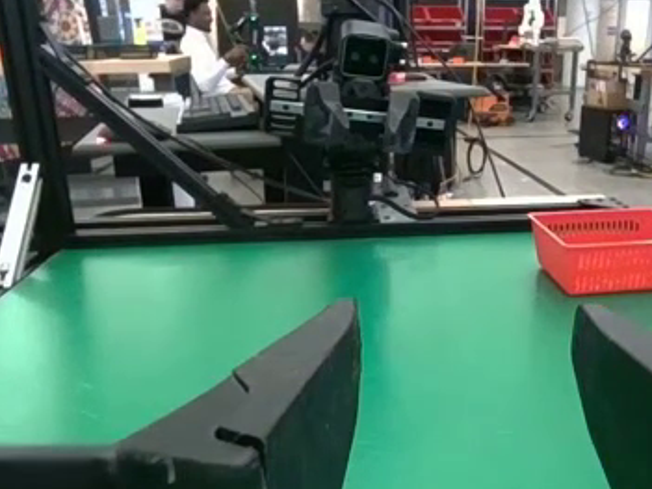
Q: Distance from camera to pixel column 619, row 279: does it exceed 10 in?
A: Yes.
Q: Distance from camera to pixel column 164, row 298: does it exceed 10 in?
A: Yes.
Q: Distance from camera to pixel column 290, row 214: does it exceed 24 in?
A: Yes.
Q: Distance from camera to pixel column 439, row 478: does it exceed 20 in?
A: No.
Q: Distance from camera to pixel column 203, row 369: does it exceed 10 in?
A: Yes.
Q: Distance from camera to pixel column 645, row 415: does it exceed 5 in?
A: No.
